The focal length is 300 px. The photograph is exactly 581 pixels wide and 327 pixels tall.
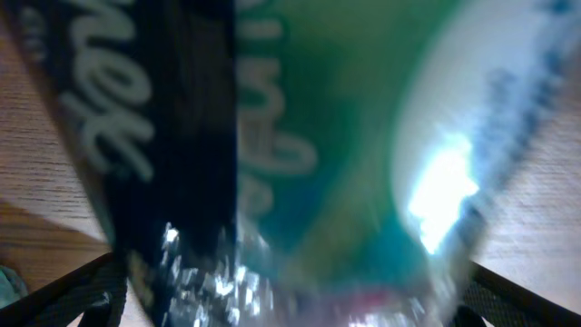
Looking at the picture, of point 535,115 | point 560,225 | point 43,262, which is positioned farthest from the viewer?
point 43,262

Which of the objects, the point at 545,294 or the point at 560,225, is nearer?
the point at 560,225

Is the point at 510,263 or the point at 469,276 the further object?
the point at 510,263

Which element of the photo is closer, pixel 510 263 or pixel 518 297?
pixel 518 297

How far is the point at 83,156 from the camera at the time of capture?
4.11 inches

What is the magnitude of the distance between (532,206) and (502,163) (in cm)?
2.4

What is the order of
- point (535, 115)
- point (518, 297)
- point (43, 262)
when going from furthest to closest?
point (43, 262)
point (535, 115)
point (518, 297)

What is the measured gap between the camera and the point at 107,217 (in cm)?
11.8

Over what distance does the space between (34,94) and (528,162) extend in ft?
0.539

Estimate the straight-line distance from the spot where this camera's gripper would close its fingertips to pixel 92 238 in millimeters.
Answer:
90

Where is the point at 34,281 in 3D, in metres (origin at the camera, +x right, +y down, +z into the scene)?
(-0.125, 0.057, 0.142)

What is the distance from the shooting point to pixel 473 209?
111 mm

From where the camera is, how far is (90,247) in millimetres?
128

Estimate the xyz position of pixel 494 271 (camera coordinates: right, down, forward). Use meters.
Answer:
(0.089, 0.047, 0.128)

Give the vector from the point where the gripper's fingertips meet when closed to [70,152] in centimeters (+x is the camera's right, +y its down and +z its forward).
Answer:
(-7.8, -3.8, 0.8)

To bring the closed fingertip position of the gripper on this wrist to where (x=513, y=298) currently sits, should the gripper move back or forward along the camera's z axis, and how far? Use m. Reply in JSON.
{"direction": "back", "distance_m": 0.035}

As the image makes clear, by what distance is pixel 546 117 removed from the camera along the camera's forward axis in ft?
0.304

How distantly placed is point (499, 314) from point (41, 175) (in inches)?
5.77

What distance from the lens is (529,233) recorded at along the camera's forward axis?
0.116 meters

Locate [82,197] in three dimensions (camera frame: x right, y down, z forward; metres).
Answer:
(-0.081, 0.013, 0.113)

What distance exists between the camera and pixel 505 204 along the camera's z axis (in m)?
0.109

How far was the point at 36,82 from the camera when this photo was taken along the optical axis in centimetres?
9.2

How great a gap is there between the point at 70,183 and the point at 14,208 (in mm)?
31

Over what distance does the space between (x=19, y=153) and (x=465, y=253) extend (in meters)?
0.175

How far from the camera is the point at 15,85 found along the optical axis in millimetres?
91

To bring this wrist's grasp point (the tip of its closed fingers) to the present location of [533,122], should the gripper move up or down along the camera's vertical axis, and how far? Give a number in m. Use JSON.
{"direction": "up", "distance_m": 0.047}
